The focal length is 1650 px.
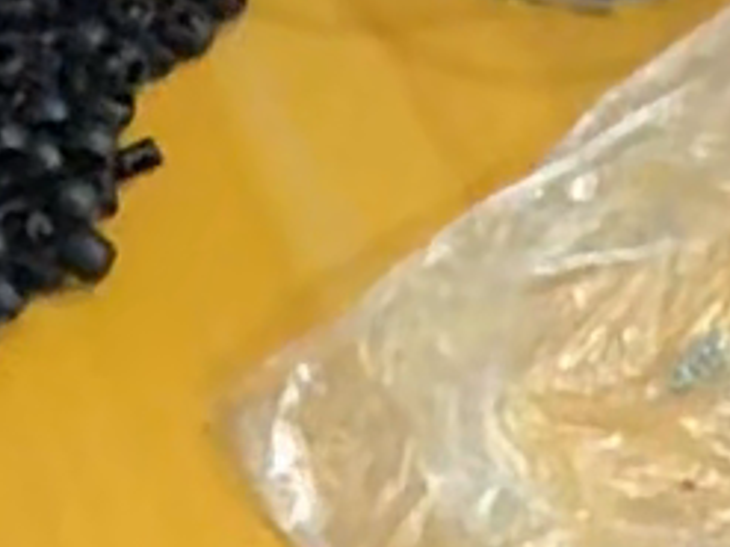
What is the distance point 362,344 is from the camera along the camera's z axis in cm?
46.7

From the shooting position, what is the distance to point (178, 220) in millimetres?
507

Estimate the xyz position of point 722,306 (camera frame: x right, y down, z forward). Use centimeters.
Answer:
(10.8, 1.0, 49.0)

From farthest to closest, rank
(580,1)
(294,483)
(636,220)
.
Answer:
(580,1) → (636,220) → (294,483)

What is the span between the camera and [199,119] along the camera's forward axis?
52.5cm

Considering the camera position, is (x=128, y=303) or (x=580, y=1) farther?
(x=580, y=1)

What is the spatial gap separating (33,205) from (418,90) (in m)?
0.127

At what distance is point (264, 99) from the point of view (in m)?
0.532

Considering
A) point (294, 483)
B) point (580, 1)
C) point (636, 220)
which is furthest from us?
point (580, 1)

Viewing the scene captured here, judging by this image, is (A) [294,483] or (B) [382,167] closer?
(A) [294,483]

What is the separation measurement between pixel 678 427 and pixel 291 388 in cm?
11.1

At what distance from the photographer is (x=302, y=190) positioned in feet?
1.689

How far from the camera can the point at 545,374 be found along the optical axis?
475 millimetres

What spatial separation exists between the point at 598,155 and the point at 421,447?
0.110 metres

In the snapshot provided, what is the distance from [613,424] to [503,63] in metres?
0.138

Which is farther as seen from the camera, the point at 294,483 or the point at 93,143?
the point at 93,143

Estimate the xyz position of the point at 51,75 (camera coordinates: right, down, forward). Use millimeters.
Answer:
(-97, -62, 525)

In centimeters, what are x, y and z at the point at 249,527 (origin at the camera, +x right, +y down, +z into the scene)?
(-3.1, 6.9, 45.4)

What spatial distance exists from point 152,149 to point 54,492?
113 millimetres

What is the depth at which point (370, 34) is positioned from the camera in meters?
0.550

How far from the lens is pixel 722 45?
523 millimetres

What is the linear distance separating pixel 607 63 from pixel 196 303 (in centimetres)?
16.2

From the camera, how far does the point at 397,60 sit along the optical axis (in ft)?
1.783
